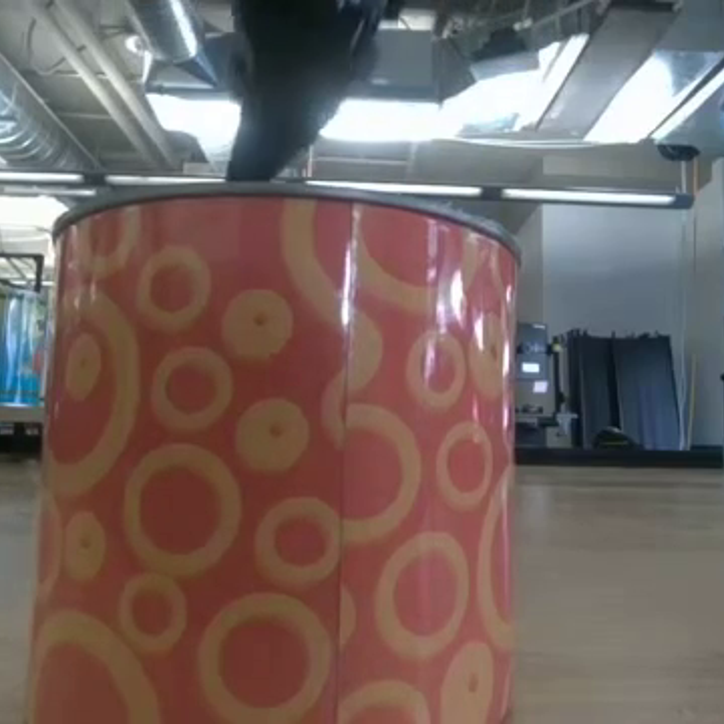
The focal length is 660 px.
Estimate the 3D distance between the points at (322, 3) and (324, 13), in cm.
0.4
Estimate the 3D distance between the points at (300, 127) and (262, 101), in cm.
1.9
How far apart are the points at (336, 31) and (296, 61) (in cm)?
2.6
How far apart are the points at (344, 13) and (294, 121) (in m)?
0.047
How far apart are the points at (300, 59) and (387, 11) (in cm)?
5.2
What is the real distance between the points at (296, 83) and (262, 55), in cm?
1.8
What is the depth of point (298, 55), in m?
0.285
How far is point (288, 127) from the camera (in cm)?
28.6
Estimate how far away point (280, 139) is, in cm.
28.6
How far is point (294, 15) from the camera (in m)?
0.262
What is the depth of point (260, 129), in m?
0.284
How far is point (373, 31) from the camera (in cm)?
30.3
